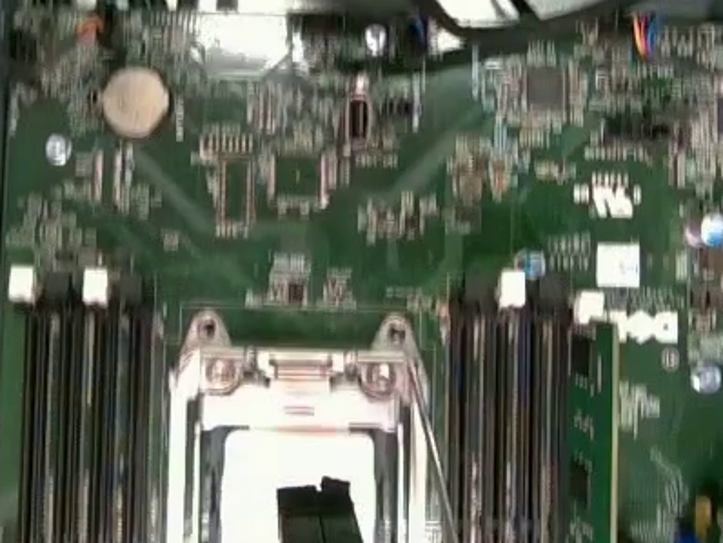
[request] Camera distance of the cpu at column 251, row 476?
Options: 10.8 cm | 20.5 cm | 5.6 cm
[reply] 20.5 cm
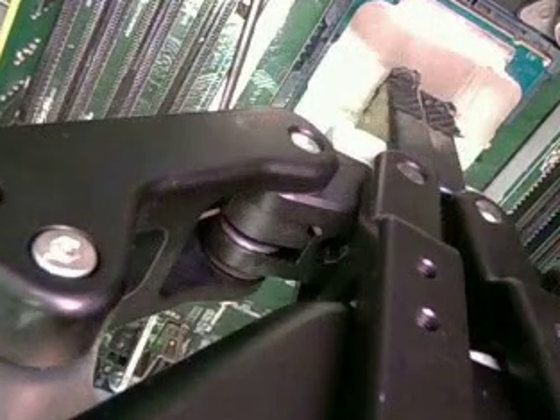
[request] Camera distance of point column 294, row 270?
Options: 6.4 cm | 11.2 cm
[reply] 11.2 cm
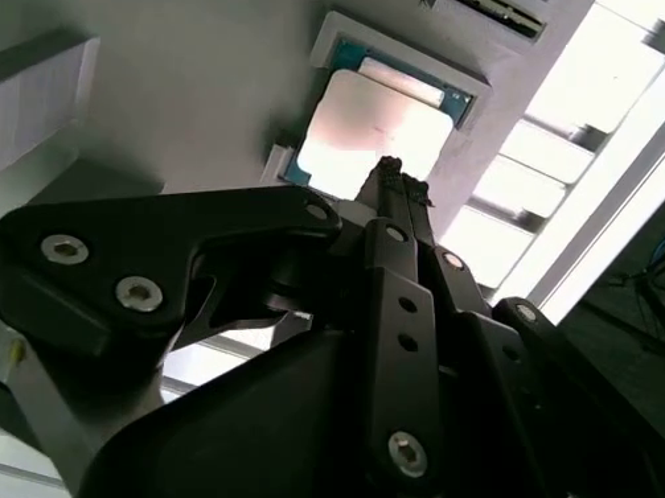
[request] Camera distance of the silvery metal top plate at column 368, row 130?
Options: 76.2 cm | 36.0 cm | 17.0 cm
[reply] 17.0 cm
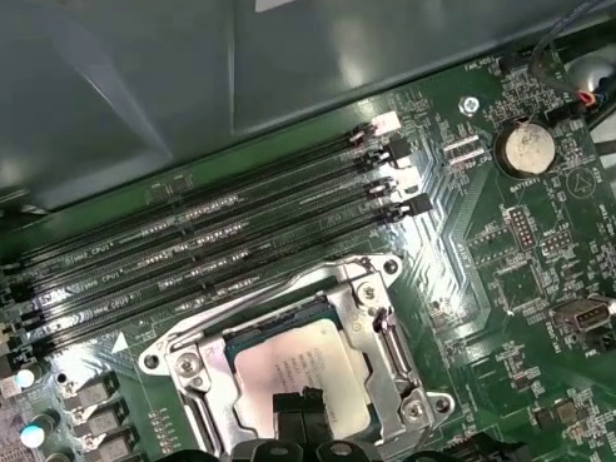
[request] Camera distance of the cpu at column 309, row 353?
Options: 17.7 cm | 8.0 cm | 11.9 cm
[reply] 17.7 cm
